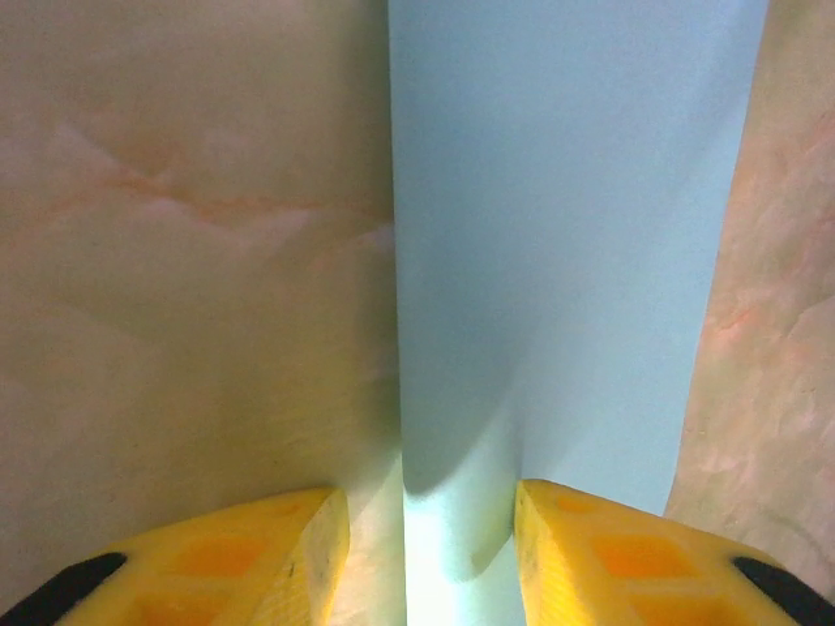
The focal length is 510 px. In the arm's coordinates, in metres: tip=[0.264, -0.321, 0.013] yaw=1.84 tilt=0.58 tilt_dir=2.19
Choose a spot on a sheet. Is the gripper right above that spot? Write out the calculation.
Sheet: at (561, 262)
Where the gripper would land: (419, 468)
Error right in the picture ≈ 0.031 m
Error up in the picture ≈ 0.036 m
Picture right, in the arm's axes = (cos(yaw), sin(yaw)) = (cos(1.84), sin(1.84)) = (-0.266, 0.964)
Picture up, in the arm's axes = (-sin(yaw), cos(yaw)) = (-0.964, -0.266)
Move = error right * picture right + error up * picture up = 0.031 * (-0.266, 0.964) + 0.036 * (-0.964, -0.266) = (-0.043, 0.020) m
Goal = tip + move = (0.264, -0.321) + (-0.043, 0.020) = (0.221, -0.301) m
Distance to move = sqrt((-0.043)^2 + 0.020^2) = 0.047 m
Lined up (within 0.02 m)? 0.047 >= 0.02, so no
